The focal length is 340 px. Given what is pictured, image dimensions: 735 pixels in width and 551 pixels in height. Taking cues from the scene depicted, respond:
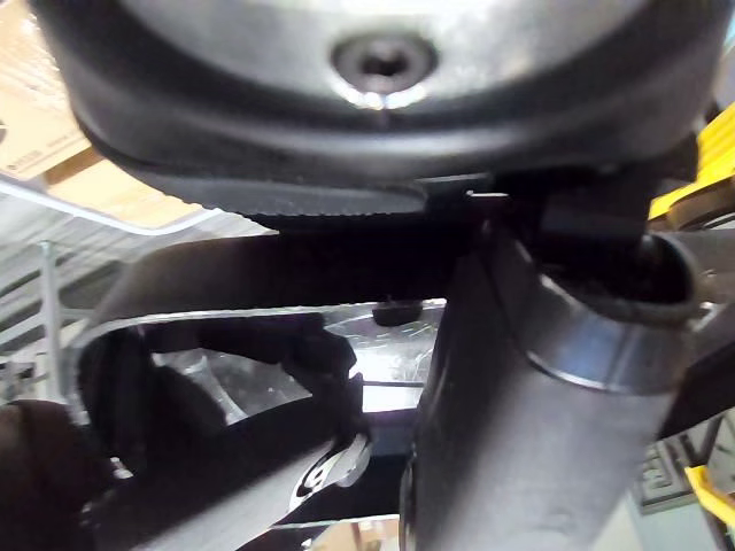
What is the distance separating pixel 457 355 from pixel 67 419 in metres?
0.12

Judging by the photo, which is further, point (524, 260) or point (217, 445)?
point (217, 445)

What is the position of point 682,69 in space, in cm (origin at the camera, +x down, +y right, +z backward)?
(-2.7, 3.6, -4.0)

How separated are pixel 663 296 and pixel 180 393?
0.14 meters

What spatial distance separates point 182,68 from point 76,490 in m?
0.12

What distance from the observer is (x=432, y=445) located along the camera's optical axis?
0.257 ft

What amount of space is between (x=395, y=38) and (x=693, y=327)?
5.1 cm

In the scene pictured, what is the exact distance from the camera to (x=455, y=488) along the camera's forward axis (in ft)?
0.22

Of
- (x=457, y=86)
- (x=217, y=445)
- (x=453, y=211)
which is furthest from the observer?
(x=217, y=445)

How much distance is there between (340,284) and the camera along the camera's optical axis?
83 millimetres

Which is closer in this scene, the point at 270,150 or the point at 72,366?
the point at 270,150

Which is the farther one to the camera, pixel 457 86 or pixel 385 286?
pixel 385 286

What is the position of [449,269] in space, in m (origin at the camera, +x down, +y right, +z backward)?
(-0.006, 0.016, -0.083)

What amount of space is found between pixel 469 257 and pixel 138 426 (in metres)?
0.12

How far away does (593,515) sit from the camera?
0.06 m

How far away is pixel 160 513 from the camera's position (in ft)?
0.29

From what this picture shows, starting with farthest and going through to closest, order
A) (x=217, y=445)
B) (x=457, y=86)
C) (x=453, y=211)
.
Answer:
(x=217, y=445) → (x=453, y=211) → (x=457, y=86)

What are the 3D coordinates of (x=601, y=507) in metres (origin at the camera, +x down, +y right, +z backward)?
(0.035, 0.035, -0.055)

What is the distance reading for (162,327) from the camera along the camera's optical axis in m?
0.11

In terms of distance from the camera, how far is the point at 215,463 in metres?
0.10

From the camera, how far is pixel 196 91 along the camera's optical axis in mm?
43

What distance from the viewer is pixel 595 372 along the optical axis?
45mm

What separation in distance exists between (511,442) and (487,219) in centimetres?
4.0
